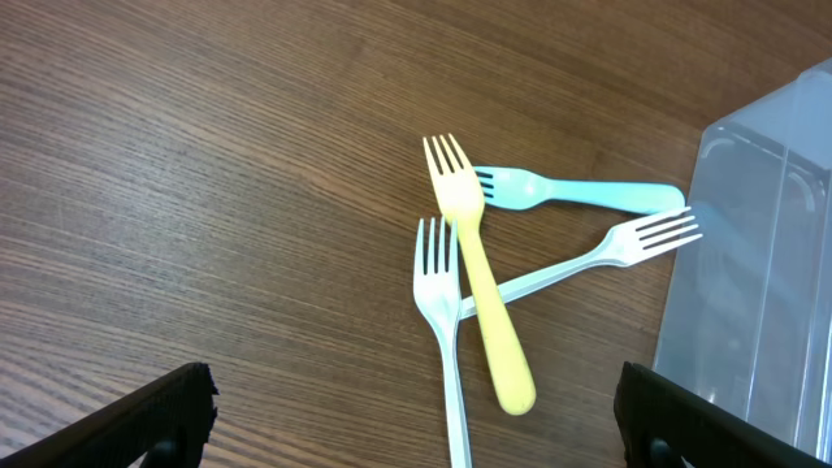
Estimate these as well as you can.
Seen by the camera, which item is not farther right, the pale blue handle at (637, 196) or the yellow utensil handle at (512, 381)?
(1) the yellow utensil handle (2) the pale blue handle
(1)
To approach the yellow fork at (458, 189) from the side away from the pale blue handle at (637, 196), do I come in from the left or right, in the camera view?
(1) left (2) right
(1)
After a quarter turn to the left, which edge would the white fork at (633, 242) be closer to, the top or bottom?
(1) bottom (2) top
(2)
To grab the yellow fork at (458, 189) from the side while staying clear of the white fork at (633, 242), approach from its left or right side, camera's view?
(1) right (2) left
(2)
